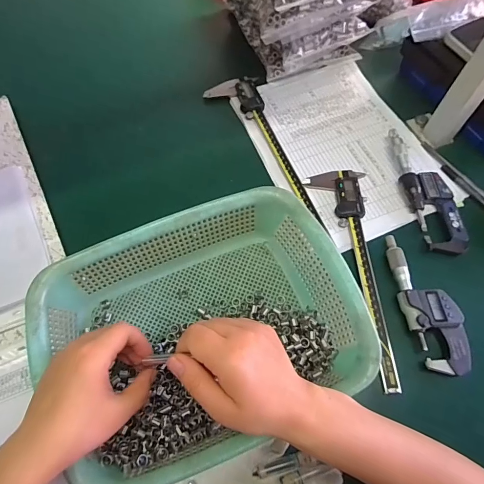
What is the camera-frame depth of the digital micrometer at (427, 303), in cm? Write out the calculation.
Opposite edges: (390, 234), (451, 376)
Real size across the line of sight ≈ 17.6 cm
Apparent size = sqrt((451 - 390)^2 + (376 - 234)^2) = 155 px
Focal length ≈ 350 px
Depth = focal length * real size / apparent size = 350 * 17.6 / 155 = 39.7 cm
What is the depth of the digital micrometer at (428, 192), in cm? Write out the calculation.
Opposite edges: (393, 129), (450, 255)
Real size across the line of sight ≈ 18.2 cm
Apparent size = sqrt((450 - 393)^2 + (255 - 129)^2) = 138 px
Depth = focal length * real size / apparent size = 350 * 18.2 / 138 = 46.2 cm
